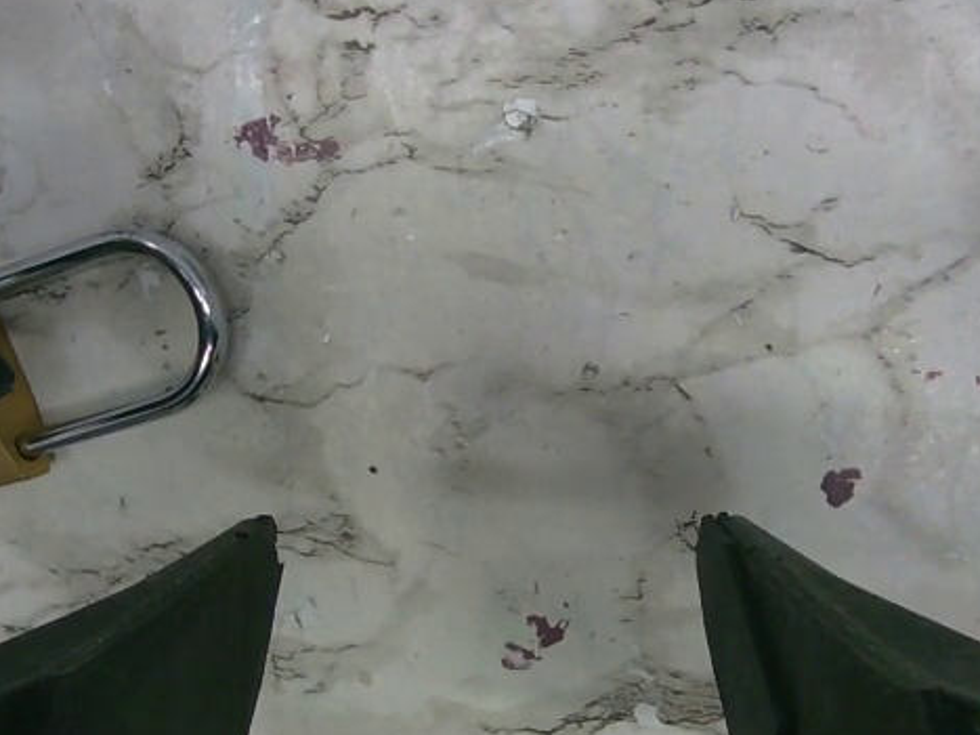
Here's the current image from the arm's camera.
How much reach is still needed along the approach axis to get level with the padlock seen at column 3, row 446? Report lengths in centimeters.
5.2
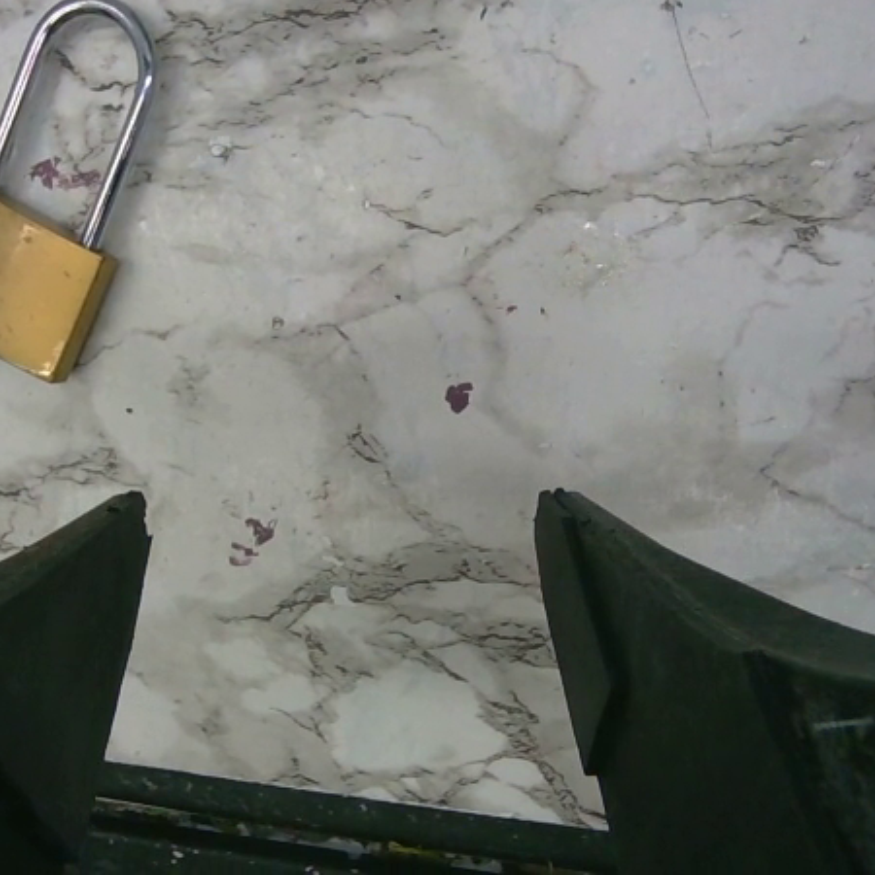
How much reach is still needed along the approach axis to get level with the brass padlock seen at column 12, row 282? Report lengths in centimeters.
10.3
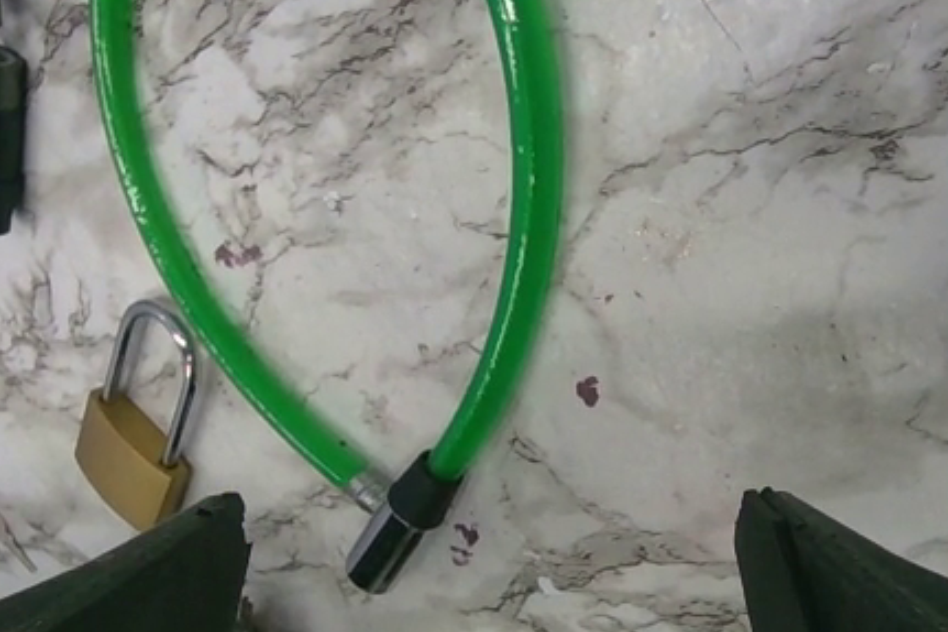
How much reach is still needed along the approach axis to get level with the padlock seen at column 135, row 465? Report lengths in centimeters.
13.8
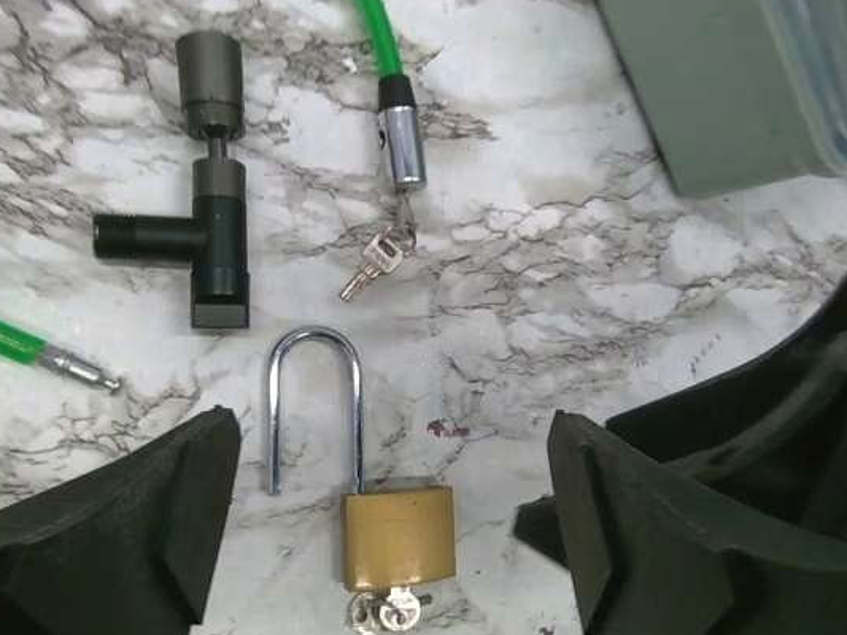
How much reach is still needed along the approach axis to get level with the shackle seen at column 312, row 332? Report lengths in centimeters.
12.1
